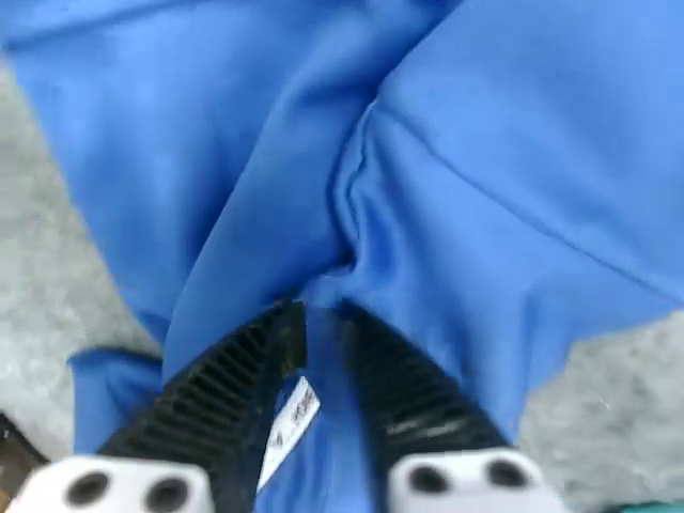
### At what distance from the camera does the spot at x=461, y=340 appear, in mm? Answer in JSON.
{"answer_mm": 149}

### the depth at the spot at x=476, y=261, in mm? Answer in JSON.
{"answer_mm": 135}

### Estimate the real-world distance between the spot at x=630, y=43 and the spot at x=30, y=312. Measure in mm. Answer in JSON.
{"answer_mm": 201}

### Estimate the distance between the camera and the spot at x=414, y=145. Measure in mm. Answer in JSON.
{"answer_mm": 123}

### Let me know whether the spot at x=450, y=124 is farther from the camera than 65 millimetres. Answer in JSON.
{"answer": true}

### What's the distance from my viewpoint to the spot at x=34, y=264, in mm? Answer in JSON.
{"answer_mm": 165}

### From this vantage point, how far off is the spot at x=630, y=43, in mm? Answer in JSON.
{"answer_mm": 106}

